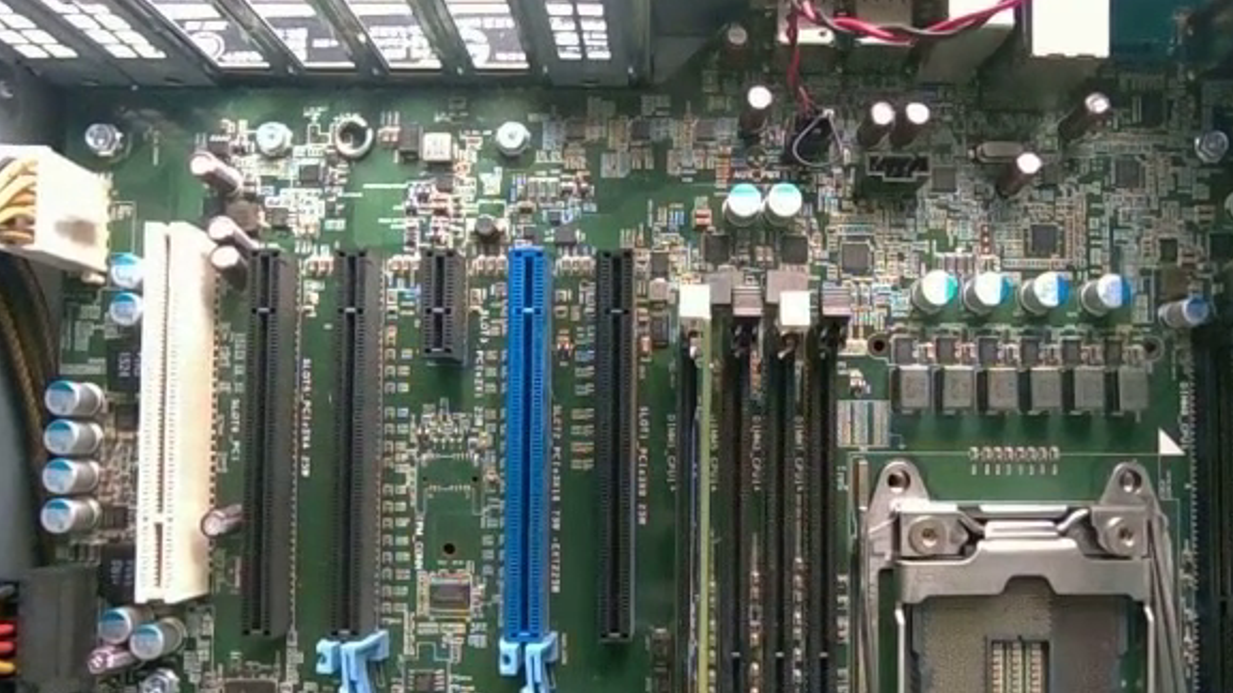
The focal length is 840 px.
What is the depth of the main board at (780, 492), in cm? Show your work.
Physical size: about 26.5 cm
Edges: (98, 507), (1192, 483)
Apparent size = sqrt((1192 - 98)^2 + (507 - 483)^2) = 1094 px
Depth = focal length * physical size / apparent size = 840 * 26.5 / 1094 = 20.3 cm
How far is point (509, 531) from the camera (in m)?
0.196
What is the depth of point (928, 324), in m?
0.204
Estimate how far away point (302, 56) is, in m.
0.197
